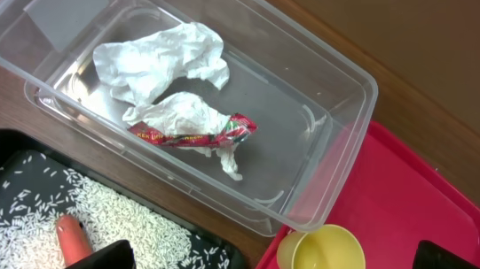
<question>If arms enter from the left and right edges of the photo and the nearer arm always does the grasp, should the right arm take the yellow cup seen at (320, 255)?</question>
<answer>Yes.</answer>
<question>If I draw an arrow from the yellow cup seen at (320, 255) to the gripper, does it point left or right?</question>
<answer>Left.</answer>
